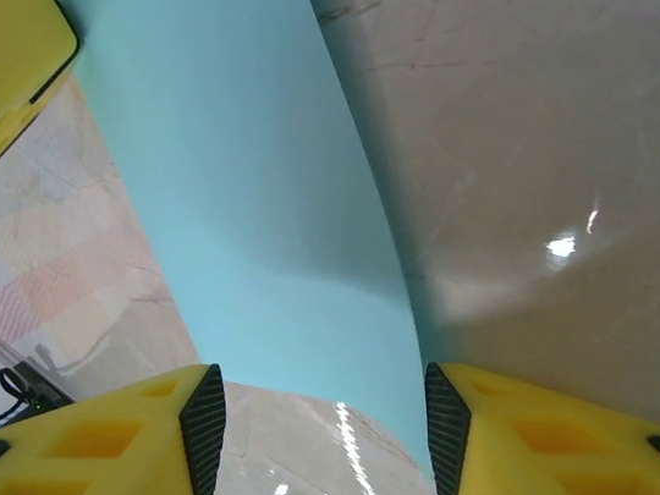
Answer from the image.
Gripper needs to face the paper at 236,157. What's the shift across and up/down, in centimetres?
left by 1.9 and up by 3.6
Forward gap along the gripper's pointing direction between gripper tips and the paper at 236,157, in centimetres? Number only.
3.2
